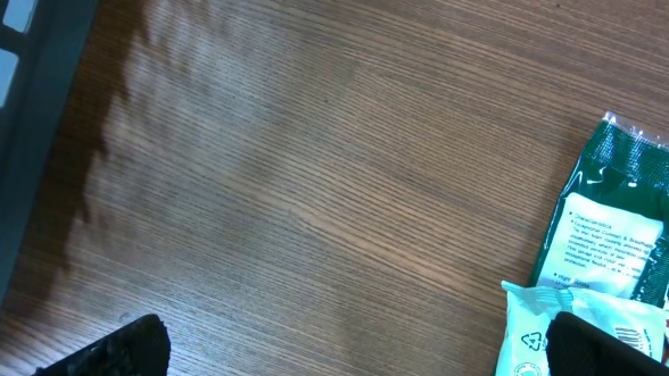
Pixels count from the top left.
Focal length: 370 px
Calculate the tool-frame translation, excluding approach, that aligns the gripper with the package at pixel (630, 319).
13.7 cm to the right; 6.1 cm down
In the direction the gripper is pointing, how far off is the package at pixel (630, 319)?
about 7.0 cm
